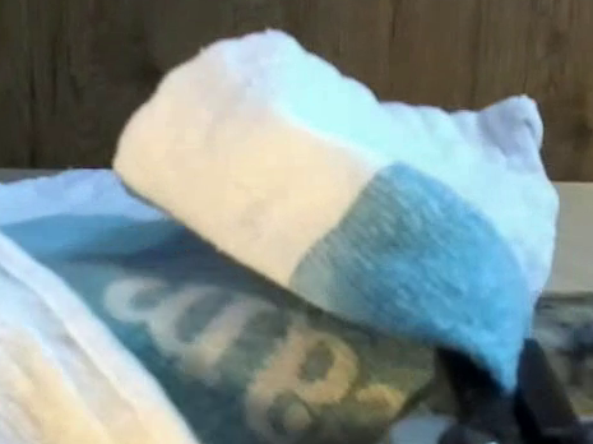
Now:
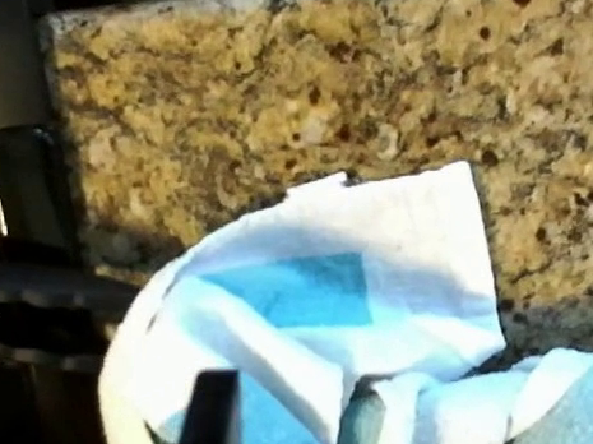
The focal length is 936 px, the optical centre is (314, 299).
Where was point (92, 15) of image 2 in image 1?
out of view
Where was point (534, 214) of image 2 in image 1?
out of view
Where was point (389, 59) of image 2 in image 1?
out of view
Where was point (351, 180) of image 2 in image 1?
out of view
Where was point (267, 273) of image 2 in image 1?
out of view
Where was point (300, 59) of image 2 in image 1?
out of view
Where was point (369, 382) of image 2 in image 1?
out of view
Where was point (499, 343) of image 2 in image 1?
out of view
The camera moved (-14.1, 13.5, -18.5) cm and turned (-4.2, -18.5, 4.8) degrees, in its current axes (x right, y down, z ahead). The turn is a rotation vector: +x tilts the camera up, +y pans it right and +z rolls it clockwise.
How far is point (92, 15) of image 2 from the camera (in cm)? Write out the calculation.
In image 1: out of view, so can't triangulate
Depth ≈ 37.3 cm
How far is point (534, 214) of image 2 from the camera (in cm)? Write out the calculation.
In image 1: out of view, so can't triangulate
Depth ≈ 39.5 cm
